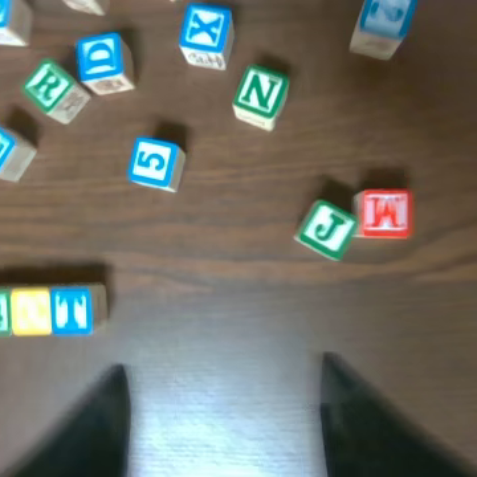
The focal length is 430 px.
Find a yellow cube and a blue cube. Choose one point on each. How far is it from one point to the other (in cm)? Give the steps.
Yellow cube: at (28, 298), depth ≈ 30.3 cm
Blue cube: at (208, 21), depth ≈ 28.8 cm
Offset across the image ≈ 22.7 cm
Depth offset = 30.3 - 28.8 = 1.5 cm
Straight-line distance = √(offset across the image² + depth offset²) = √(22.7² + 1.5²) = 22.7 cm
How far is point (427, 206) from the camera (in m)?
0.298
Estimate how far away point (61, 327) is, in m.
0.300
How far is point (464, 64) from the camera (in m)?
0.295
